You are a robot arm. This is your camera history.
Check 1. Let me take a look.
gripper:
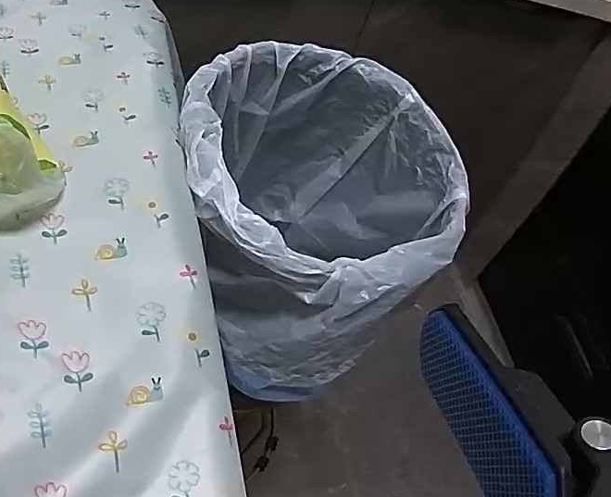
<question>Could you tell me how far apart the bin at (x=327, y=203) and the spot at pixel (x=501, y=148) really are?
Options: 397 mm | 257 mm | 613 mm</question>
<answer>613 mm</answer>
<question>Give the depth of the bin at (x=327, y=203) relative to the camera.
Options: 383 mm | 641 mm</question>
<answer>641 mm</answer>
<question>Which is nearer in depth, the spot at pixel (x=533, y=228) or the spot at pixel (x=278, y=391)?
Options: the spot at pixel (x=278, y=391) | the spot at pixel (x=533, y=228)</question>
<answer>the spot at pixel (x=278, y=391)</answer>
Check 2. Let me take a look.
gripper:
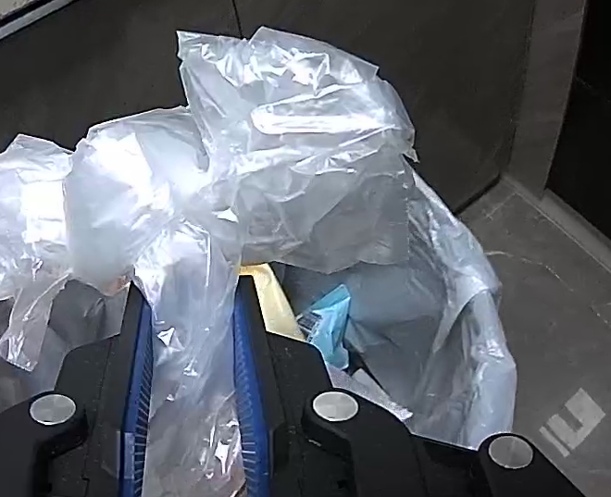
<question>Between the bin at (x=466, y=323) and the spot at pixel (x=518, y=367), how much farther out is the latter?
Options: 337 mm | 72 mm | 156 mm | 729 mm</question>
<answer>729 mm</answer>
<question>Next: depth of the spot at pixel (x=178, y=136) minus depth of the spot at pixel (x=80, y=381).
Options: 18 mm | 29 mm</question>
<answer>29 mm</answer>
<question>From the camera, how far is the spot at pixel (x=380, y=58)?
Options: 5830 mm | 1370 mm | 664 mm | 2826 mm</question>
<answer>664 mm</answer>
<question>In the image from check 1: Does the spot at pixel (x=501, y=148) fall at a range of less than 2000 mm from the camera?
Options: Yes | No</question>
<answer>Yes</answer>
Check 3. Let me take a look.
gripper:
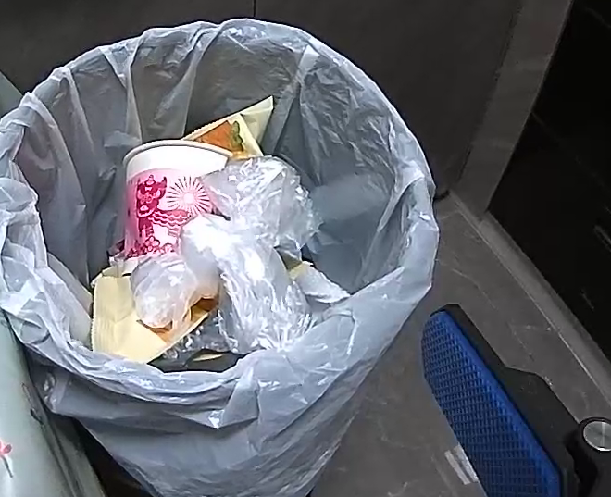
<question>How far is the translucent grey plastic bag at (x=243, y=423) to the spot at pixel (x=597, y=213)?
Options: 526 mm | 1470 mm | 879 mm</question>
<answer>879 mm</answer>
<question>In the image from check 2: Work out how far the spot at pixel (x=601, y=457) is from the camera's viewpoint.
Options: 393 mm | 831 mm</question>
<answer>831 mm</answer>
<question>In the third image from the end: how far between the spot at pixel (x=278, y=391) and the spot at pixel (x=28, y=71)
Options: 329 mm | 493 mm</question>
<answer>329 mm</answer>
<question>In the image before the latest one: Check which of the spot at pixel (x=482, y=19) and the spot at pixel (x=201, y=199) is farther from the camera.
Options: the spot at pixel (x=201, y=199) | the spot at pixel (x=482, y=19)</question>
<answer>the spot at pixel (x=482, y=19)</answer>
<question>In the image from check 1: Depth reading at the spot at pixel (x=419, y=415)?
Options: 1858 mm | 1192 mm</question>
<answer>1192 mm</answer>
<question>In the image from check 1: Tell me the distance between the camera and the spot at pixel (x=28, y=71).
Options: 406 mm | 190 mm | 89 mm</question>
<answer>406 mm</answer>
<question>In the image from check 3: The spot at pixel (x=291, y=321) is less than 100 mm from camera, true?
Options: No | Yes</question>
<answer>No</answer>
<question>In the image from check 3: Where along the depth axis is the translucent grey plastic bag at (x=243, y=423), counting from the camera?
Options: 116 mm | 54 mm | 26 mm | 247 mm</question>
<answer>247 mm</answer>
